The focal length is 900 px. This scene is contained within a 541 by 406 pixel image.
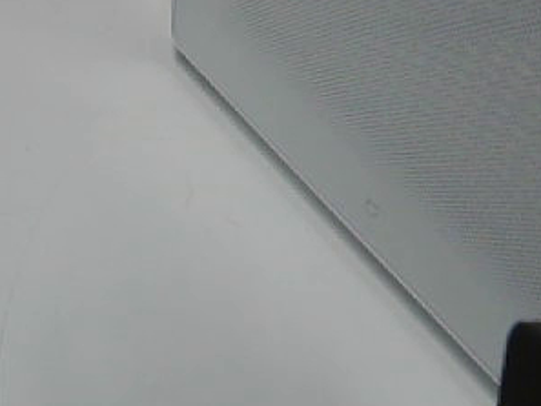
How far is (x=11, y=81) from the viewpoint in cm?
51.8

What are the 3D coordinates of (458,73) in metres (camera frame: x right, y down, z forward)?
(0.071, -0.050, 0.359)

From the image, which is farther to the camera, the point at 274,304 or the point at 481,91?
the point at 274,304

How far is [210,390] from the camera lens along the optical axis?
1.308ft

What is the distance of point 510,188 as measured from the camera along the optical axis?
0.360 meters

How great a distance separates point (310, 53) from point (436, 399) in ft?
0.550

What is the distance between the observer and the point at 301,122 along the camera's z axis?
1.515 feet

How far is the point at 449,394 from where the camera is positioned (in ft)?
1.359

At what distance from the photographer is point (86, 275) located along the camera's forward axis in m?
0.432

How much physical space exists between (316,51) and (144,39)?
16.5 cm

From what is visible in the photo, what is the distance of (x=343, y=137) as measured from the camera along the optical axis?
1.433 ft

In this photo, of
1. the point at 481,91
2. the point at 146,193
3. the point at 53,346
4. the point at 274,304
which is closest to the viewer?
the point at 481,91

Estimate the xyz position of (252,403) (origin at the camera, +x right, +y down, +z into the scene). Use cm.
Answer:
(-0.8, 8.8, 39.7)

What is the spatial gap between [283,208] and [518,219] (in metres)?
0.143

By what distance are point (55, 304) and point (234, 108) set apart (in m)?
0.168

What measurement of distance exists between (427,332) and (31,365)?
18.4 centimetres

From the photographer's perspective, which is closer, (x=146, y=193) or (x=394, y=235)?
(x=394, y=235)

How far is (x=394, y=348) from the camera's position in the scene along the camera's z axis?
0.427 m

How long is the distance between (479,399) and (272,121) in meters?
0.174

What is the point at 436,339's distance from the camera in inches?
17.05

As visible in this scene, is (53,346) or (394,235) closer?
(53,346)

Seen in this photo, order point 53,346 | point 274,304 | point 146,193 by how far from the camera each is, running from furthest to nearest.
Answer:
point 146,193 → point 274,304 → point 53,346

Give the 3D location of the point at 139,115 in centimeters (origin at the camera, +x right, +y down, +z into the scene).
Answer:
(-7.5, -5.0, 51.0)
